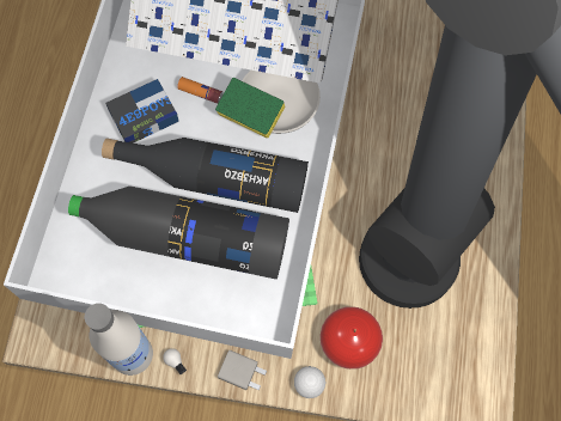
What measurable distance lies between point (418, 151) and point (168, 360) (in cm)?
46.8

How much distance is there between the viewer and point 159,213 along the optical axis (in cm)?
101.9

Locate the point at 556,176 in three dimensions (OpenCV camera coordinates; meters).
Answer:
(0.777, -0.095, 2.152)

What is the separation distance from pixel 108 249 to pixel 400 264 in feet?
1.40

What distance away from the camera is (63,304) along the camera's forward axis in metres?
1.03

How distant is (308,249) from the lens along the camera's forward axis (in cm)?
109.8

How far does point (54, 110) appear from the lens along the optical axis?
2.19 meters

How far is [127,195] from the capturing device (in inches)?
40.60

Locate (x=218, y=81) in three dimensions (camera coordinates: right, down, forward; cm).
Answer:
(-10.0, -20.5, 119.6)

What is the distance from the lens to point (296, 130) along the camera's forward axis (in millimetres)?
1168

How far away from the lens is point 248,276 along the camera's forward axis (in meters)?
1.08

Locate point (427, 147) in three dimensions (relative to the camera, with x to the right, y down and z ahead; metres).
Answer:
(0.142, -0.061, 0.733)

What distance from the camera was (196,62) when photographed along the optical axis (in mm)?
1208

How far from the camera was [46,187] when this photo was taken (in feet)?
3.50
